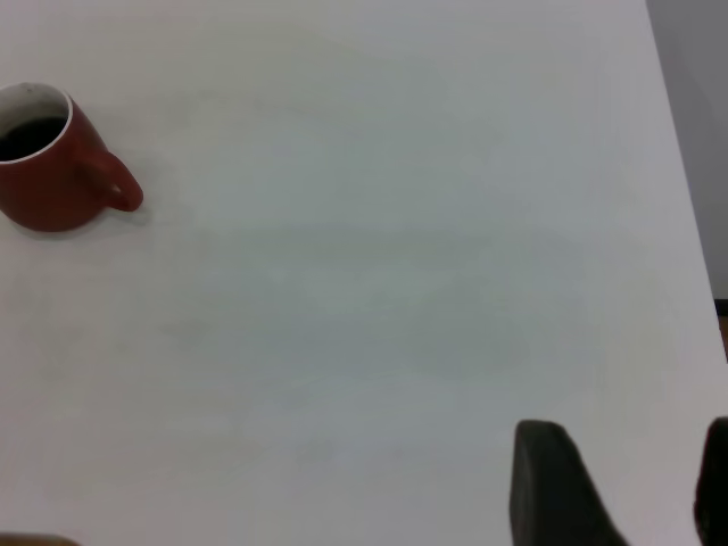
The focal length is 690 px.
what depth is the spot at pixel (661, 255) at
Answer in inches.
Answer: 21.8 in
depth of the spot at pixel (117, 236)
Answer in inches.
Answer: 21.7 in
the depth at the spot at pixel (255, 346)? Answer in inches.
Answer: 20.0 in
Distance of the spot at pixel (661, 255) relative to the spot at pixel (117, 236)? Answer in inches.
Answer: 17.0 in
